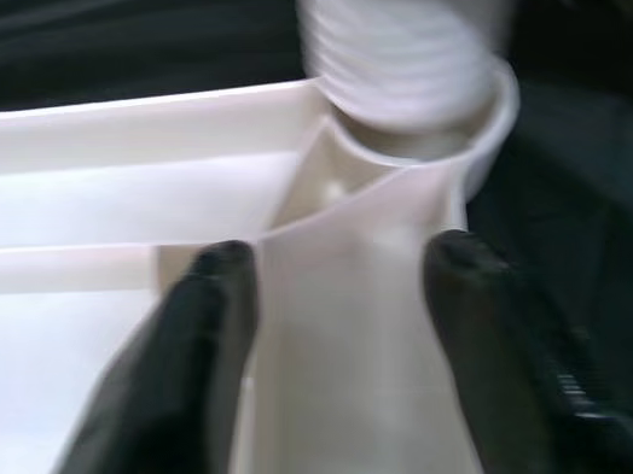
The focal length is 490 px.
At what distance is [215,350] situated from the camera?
0.066 metres

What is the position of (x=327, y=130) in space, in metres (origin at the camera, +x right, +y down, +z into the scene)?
(0.004, -0.038, 0.175)

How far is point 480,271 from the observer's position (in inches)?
3.13

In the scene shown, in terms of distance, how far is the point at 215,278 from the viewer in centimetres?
7.8

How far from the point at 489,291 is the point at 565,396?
0.062 ft

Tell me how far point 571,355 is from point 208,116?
0.160 meters

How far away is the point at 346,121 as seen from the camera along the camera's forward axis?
16.4cm

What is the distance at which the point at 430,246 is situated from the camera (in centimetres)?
10.1

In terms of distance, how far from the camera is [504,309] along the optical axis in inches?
2.74

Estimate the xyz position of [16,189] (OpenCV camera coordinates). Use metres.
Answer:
(-0.128, -0.020, 0.204)

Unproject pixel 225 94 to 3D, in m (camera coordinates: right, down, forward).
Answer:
(-0.035, -0.055, 0.185)

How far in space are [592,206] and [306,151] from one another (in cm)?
11.0

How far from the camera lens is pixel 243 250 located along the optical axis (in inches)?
3.86

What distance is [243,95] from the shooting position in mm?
184

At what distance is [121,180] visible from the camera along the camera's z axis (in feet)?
0.659

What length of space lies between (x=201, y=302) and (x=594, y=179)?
172 mm
